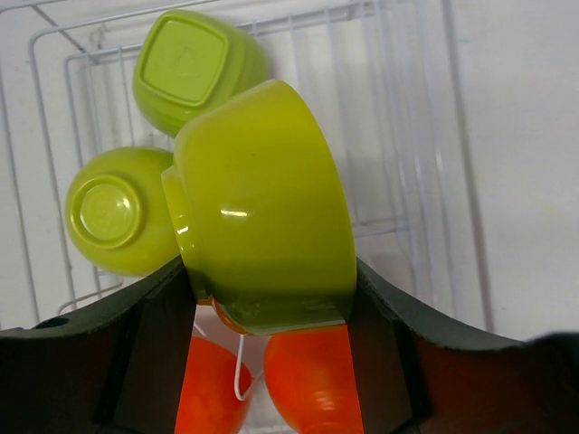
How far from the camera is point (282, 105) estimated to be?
0.125 meters

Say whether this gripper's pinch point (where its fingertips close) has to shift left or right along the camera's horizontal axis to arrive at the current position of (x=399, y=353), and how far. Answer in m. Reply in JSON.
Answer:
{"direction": "right", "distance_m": 0.030}

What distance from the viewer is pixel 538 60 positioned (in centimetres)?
30.8

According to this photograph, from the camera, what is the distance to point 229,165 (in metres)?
0.115

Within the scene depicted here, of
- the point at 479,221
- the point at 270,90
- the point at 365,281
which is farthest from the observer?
the point at 479,221

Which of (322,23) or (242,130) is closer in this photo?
(242,130)

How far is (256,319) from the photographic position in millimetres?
122

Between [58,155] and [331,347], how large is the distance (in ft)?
0.983

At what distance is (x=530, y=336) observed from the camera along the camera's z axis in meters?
0.316

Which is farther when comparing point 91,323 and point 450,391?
point 91,323

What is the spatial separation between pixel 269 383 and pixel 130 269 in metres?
0.131

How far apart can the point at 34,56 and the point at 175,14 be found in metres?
0.173

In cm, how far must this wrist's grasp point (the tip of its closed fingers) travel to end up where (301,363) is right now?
11.2

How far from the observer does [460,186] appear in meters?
0.314

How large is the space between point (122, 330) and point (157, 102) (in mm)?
220

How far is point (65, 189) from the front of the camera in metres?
0.329

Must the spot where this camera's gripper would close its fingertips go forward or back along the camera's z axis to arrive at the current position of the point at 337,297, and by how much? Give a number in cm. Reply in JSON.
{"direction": "back", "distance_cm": 3.1}

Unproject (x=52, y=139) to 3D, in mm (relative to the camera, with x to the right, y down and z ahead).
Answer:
(-222, -75, 329)

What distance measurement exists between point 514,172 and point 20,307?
47.5 centimetres

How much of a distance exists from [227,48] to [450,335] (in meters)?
0.245

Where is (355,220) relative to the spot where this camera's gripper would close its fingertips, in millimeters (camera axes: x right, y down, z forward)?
(67, -17, 170)

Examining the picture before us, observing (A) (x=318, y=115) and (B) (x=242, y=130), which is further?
(A) (x=318, y=115)

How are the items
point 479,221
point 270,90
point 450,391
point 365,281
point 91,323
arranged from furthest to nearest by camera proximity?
point 479,221, point 270,90, point 365,281, point 91,323, point 450,391

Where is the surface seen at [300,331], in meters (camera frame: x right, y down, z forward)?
(0.005, 0.042, 0.131)

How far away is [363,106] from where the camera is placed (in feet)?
1.036

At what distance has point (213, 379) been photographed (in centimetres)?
24.4

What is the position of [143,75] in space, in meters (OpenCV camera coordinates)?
(-0.105, -0.105, 0.256)
